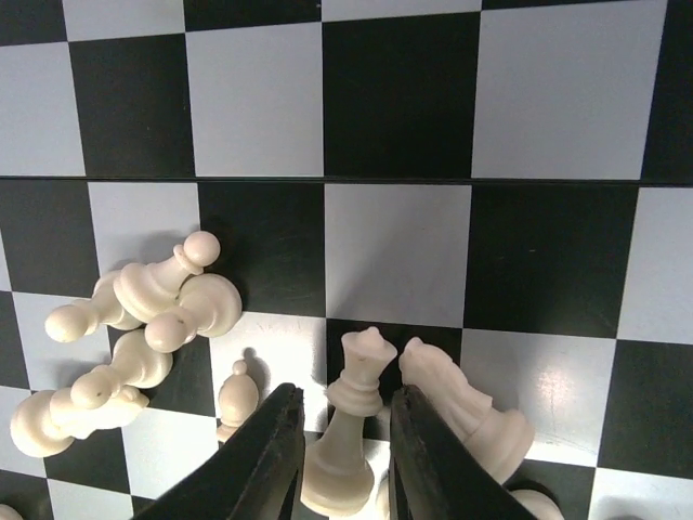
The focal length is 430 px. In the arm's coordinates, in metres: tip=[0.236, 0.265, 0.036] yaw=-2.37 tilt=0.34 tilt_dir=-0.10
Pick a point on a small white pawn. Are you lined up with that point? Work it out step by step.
Small white pawn: at (237, 395)
Going straight down, the gripper lands at: (352, 402)
Error right in the image ~ -0.028 m
Error up in the image ~ -0.002 m
Image right, in the arm's axes = (cos(yaw), sin(yaw)) = (cos(-2.37), sin(-2.37)) = (-0.717, -0.697)
Image up, in the arm's axes = (-sin(yaw), cos(yaw)) = (0.697, -0.717)
Move = error right * image right + error up * image up = -0.028 * (-0.717, -0.697) + (-0.002) * (0.697, -0.717) = (0.019, 0.021) m
Goal = tip + move = (0.236, 0.265) + (0.019, 0.021) = (0.255, 0.286) m
Length of the move = sqrt(0.019**2 + 0.021**2) = 0.028 m
Lined up (within 0.02 m)? 0.028 >= 0.02, so no
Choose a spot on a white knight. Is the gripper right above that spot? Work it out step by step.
White knight: at (467, 416)
Going straight down, the gripper lands at: (352, 402)
Error right in the image ~ 0.025 m
Error up in the image ~ 0.002 m
Image right, in the arm's axes = (cos(yaw), sin(yaw)) = (cos(-2.37), sin(-2.37)) = (-0.717, -0.697)
Image up, in the arm's axes = (-sin(yaw), cos(yaw)) = (0.697, -0.717)
Move = error right * image right + error up * image up = 0.025 * (-0.717, -0.697) + 0.002 * (0.697, -0.717) = (-0.017, -0.019) m
Goal = tip + move = (0.236, 0.265) + (-0.017, -0.019) = (0.219, 0.246) m
Length of the move = sqrt((-0.017)**2 + (-0.019)**2) = 0.025 m
Lined up (within 0.02 m)? 0.025 >= 0.02, so no
